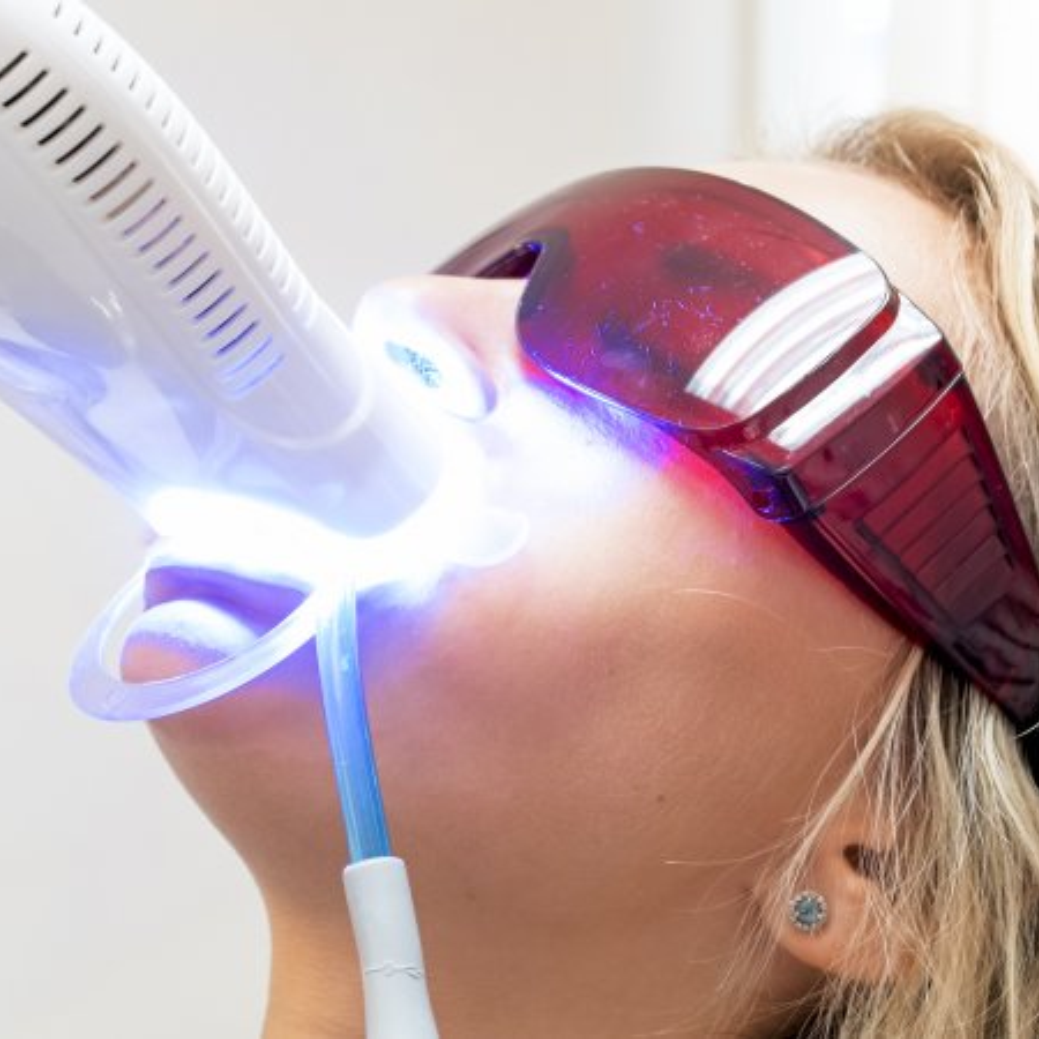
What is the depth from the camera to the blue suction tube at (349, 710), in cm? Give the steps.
Edges: (332, 604), (369, 861)
Real size parallel to the image plane ≈ 4.0 cm
Size in pixels = √((369 − 332)² + (861 − 604)²) = 260 px
Focal length ≈ 3390 px
Depth = focal length × real size / size in pixels = 3390 × 4.0 / 260 = 52.2 cm
